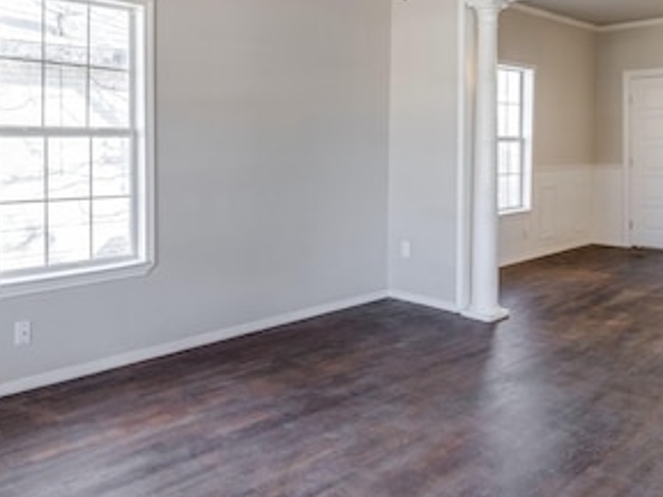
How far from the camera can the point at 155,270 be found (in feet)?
13.7

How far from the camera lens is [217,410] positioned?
3.43m

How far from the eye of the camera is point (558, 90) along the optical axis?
757cm

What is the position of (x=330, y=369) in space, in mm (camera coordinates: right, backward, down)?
(5, -3992, 702)

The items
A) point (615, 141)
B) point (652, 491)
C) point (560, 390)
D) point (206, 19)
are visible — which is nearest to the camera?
point (652, 491)

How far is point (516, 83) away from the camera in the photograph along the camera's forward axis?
7.18 meters

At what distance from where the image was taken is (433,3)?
5119 millimetres

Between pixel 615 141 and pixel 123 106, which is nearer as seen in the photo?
pixel 123 106

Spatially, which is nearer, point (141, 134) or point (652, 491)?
point (652, 491)

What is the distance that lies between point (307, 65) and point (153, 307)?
203cm

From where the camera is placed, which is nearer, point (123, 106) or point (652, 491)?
point (652, 491)

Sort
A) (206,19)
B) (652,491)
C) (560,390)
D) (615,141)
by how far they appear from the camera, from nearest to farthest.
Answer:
1. (652,491)
2. (560,390)
3. (206,19)
4. (615,141)

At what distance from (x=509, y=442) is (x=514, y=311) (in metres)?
2.34

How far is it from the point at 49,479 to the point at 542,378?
2512 mm

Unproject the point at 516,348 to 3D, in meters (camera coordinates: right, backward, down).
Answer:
(1.21, -4.30, 0.64)

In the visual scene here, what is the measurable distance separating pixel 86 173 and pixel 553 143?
553cm

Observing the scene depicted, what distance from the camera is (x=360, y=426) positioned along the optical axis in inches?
126

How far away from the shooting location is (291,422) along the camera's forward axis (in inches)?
129

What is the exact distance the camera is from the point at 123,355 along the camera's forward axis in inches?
162

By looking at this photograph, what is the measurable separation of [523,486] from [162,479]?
143cm

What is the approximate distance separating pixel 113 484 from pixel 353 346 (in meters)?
1.96

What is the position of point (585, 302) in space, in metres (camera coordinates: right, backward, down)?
(2.11, -5.42, 0.44)

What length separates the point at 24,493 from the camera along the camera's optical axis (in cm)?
270
